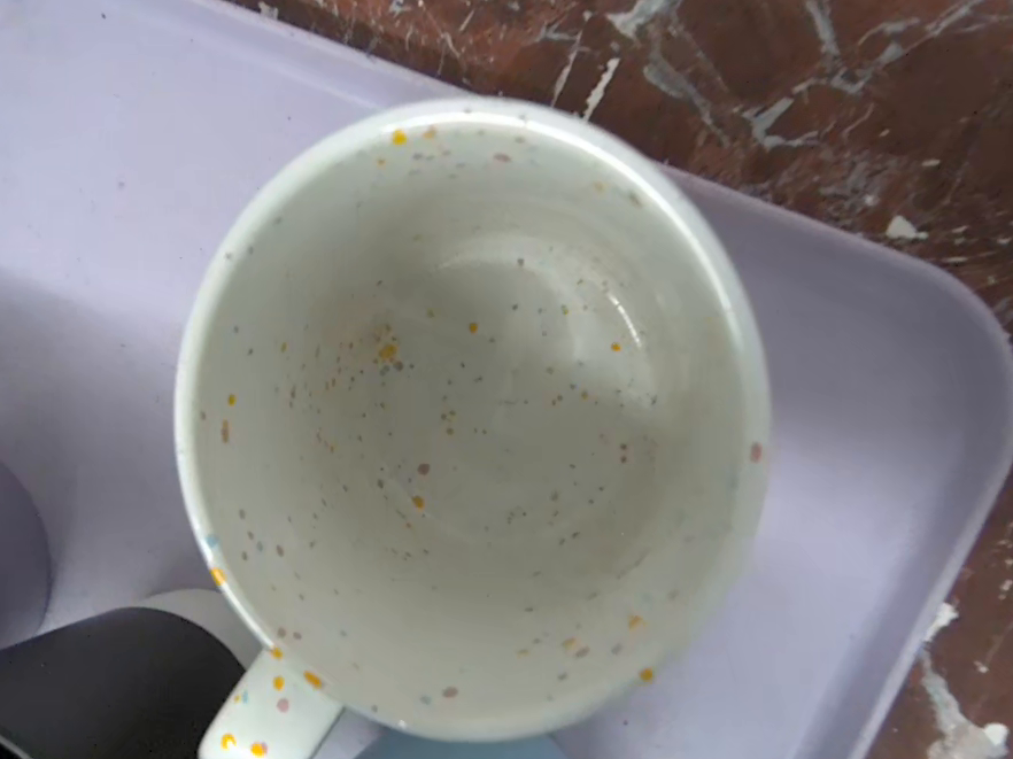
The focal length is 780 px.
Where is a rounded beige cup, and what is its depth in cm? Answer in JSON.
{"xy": [473, 392], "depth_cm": 20.9}
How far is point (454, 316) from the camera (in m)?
0.206
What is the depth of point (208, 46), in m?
0.217
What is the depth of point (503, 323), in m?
0.205
